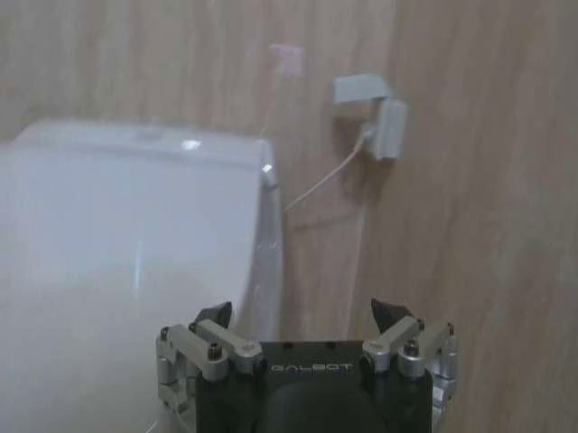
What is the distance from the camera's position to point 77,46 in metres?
0.647

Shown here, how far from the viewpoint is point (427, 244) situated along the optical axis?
1.646 ft

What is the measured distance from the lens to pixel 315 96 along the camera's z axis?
0.725 meters

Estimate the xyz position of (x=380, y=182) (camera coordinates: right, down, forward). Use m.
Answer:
(0.219, -0.068, 0.709)

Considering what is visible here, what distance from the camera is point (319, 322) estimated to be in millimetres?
796

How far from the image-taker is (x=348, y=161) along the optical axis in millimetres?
734

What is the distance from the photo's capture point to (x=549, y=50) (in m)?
0.299

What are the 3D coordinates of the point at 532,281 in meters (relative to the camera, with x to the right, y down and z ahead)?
(0.254, 0.049, 0.303)

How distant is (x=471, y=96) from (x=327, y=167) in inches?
15.06

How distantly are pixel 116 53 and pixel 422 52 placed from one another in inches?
25.96

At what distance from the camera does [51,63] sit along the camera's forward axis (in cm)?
64.3

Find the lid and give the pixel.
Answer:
[126, 262]

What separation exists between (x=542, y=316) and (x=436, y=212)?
207 millimetres

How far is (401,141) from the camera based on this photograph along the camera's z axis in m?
0.592

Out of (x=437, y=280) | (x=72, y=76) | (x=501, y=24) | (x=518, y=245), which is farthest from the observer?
(x=72, y=76)

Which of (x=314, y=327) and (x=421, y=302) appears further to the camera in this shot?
(x=314, y=327)

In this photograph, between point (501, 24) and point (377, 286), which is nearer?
point (501, 24)

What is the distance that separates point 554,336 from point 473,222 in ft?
0.468
